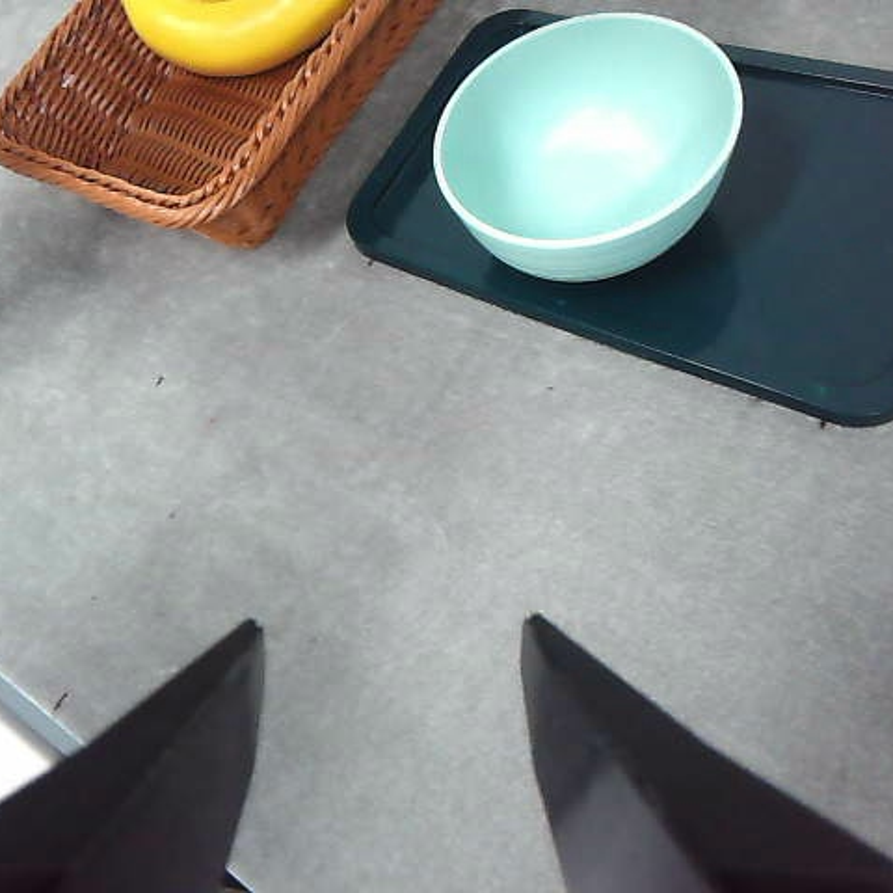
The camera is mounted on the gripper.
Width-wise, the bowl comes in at 0.119 metres.
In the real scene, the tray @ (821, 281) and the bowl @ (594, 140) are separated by 0.118 metres, point to point.
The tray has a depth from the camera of 0.335 metres.
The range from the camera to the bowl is 0.384 metres.
